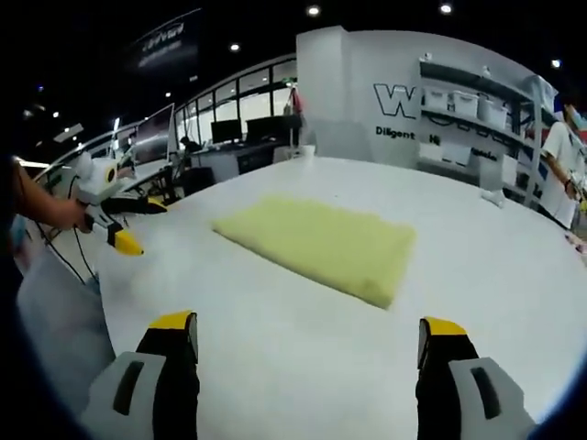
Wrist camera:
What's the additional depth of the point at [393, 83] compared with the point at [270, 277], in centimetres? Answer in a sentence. From the viewpoint, the point at [393, 83] is farther than the point at [270, 277] by approximately 154.9 cm.
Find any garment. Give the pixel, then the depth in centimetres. [323, 244], 32.1 cm
